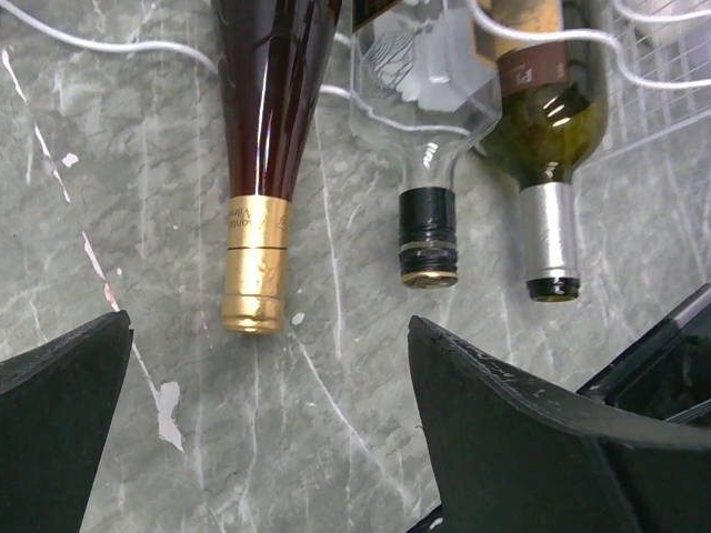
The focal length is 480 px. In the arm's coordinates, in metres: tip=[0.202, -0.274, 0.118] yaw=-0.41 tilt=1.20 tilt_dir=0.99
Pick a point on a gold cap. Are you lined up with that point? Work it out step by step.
Gold cap: pixel (258, 219)
Going straight down, the gripper lands at: (193, 354)
Error right in the image: about 0.016 m
Error up in the image: about 0.058 m
Image right, in the arm's axes = (cos(yaw), sin(yaw)) = (cos(-0.41), sin(-0.41)) = (0.917, -0.399)
Image up, in the arm's axes = (-sin(yaw), cos(yaw)) = (0.399, 0.917)
Move = error right * image right + error up * image up = 0.016 * (0.917, -0.399) + 0.058 * (0.399, 0.917) = (0.038, 0.047) m
New position = tip + move = (0.202, -0.274) + (0.038, 0.047) = (0.240, -0.227) m
Length of the move = sqrt(0.038^2 + 0.047^2) = 0.060 m
Lined up (within 0.02 m)? 0.060 >= 0.02, so no
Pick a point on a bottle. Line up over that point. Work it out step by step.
Bottle: pixel (273, 32)
Going straight down, the gripper lands at: (193, 354)
Error right in the image: about 0.015 m
Error up in the image: about 0.147 m
Image right, in the arm's axes = (cos(yaw), sin(yaw)) = (cos(-0.41), sin(-0.41)) = (0.917, -0.399)
Image up, in the arm's axes = (-sin(yaw), cos(yaw)) = (0.399, 0.917)
Move = error right * image right + error up * image up = 0.015 * (0.917, -0.399) + 0.147 * (0.399, 0.917) = (0.072, 0.129) m
New position = tip + move = (0.202, -0.274) + (0.072, 0.129) = (0.274, -0.145) m
Length of the move = sqrt(0.072^2 + 0.129^2) = 0.148 m
Lined up before the move (within 0.02 m)? 0.148 >= 0.02, so no
